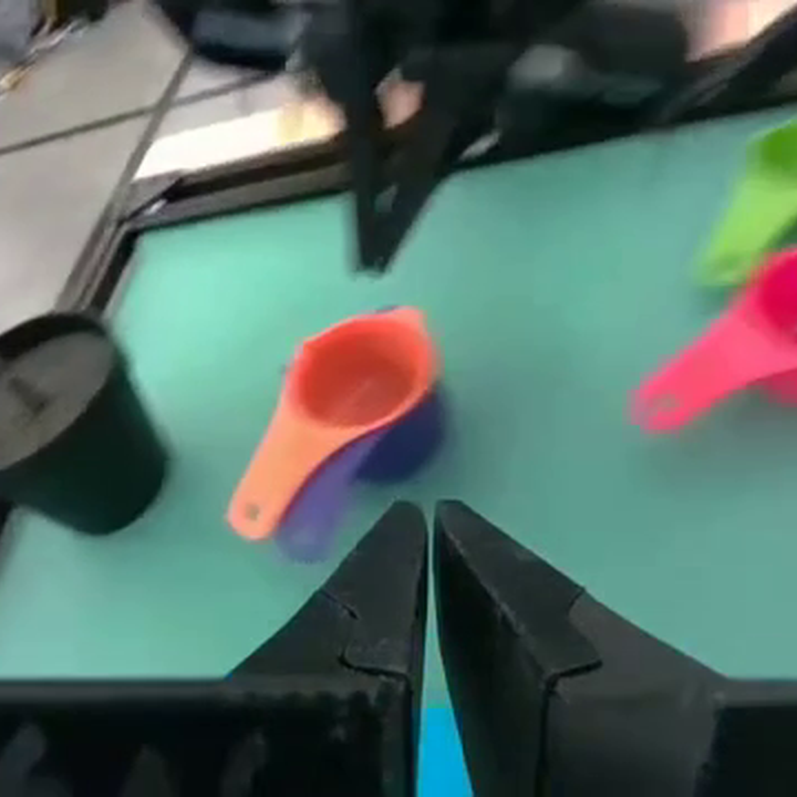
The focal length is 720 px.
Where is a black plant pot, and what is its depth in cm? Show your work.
Position in the image: (47, 421)
Endpoints: (23, 503), (101, 322)
Size in pixels = √((101 − 23)² + (503 − 322)²) = 197 px
Real size ≈ 11.3 cm
Depth = focal length × real size ÷ size in pixels = 720 × 11.3 ÷ 197 = 41.3 cm
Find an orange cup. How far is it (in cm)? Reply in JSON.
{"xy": [346, 399], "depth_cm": 41.3}
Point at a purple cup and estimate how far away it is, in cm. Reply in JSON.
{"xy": [390, 452], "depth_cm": 38.2}
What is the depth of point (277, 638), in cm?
6.5
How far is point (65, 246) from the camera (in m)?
2.525
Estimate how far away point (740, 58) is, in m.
0.486
